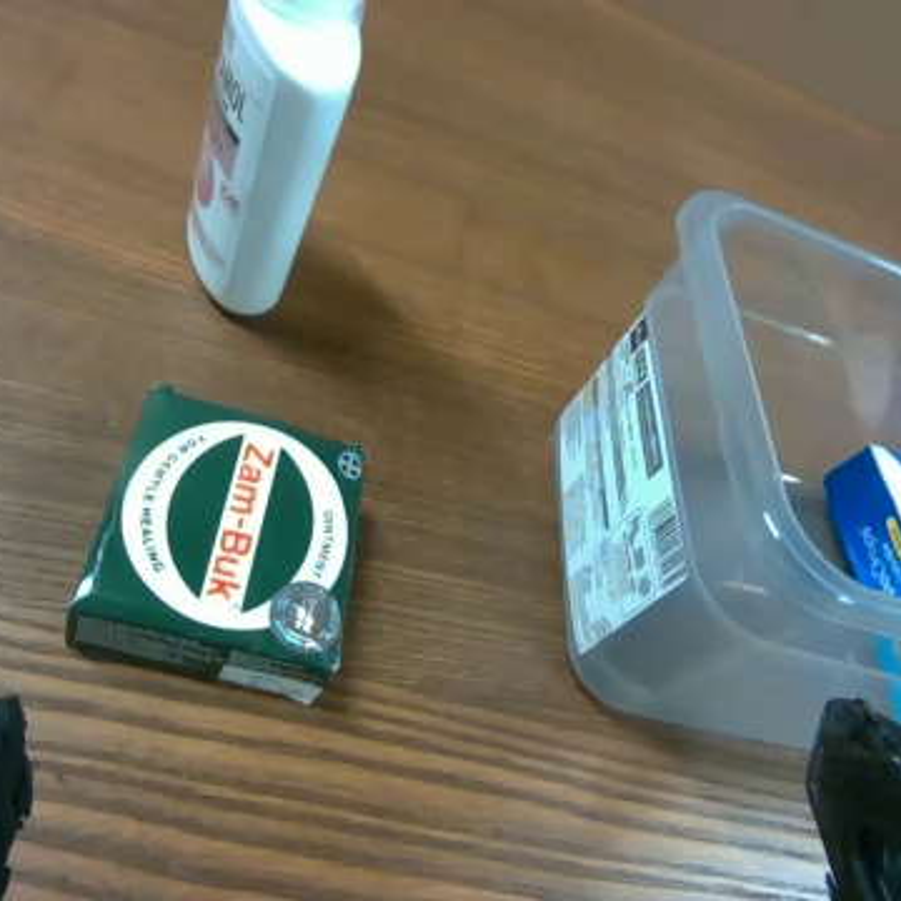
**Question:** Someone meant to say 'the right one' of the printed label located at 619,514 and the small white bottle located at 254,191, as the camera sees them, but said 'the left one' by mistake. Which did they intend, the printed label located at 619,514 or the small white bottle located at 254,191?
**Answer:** the printed label

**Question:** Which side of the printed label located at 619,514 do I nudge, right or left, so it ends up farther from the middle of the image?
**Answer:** left

